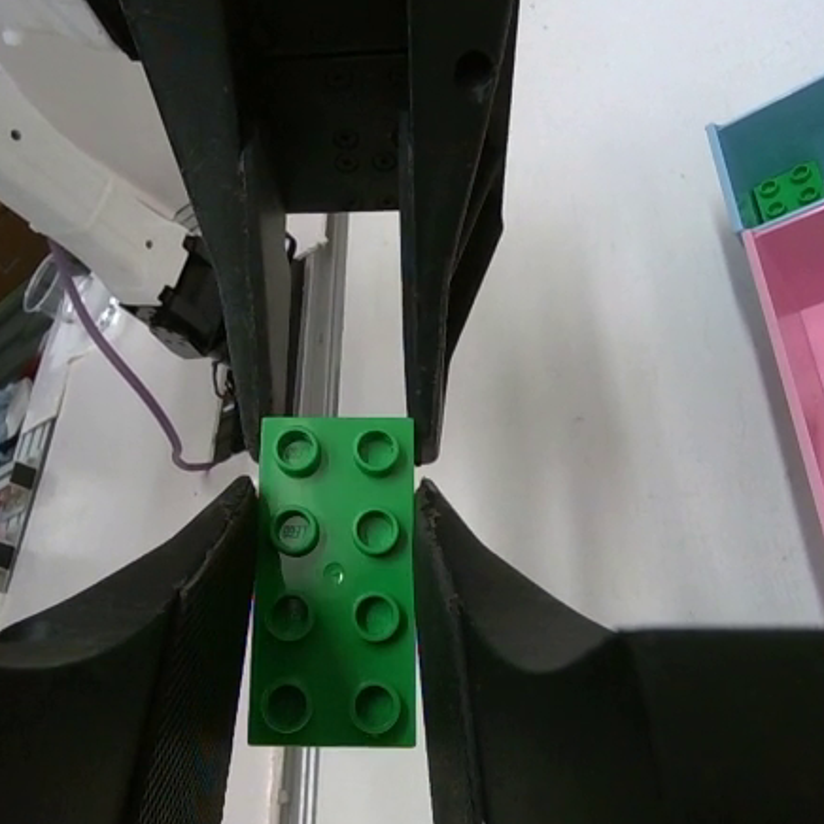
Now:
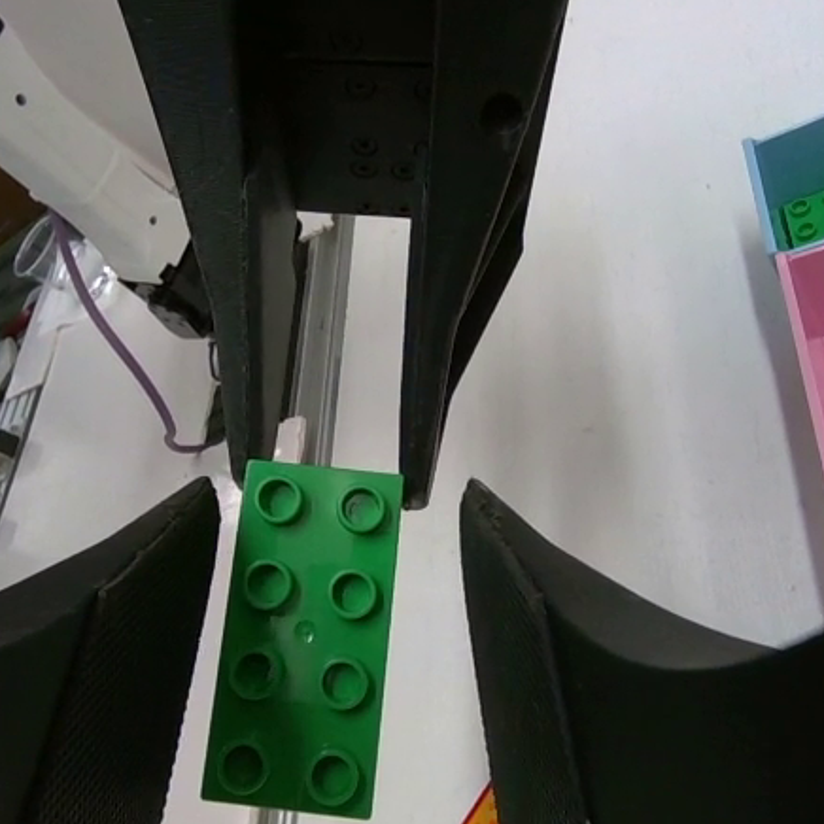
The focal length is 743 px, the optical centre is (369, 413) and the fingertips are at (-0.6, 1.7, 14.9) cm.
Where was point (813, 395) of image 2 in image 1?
[784, 366]
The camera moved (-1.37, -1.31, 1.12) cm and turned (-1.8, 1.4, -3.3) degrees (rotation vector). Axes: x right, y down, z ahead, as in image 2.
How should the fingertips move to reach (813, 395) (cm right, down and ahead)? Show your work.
Match in image 1: (784, 366)
Lens distortion: small
With the camera's turn undone = (784, 366) rotated by (1.8, -1.4, 3.3) degrees = (764, 367)
Disparity in x = 764 − 813 = -49 px
Pixels from centre = 764 − 369 = 395 px
Depth = (focal length × move right − pixels from centre × move ahead) ÷ disparity = (743 × (-1.37) − 395 × 1.12) ÷ (-49) = (-1017.91 − 442.4) ÷ (-49) = -1460.31 ÷ (-49) = 29.8 cm
Right of the camera ≈ 18.0 cm
Down from the camera ≈ -0.7 cm
From the fingertips = (right, down, depth) − fingertips = (18.0, -0.7, 29.8) − (-0.6, 1.7, 14.9) = (18.6, -2.4, 14.9) cm
Between the fingers? no
